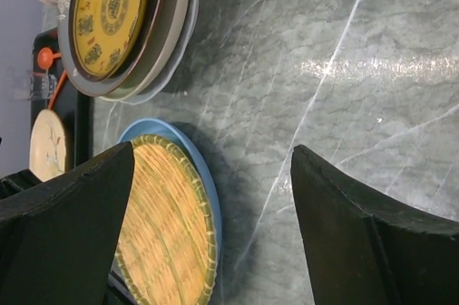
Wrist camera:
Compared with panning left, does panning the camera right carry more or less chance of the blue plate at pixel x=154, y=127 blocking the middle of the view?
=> Less.
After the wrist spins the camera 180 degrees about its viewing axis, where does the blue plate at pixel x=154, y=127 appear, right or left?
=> Right.
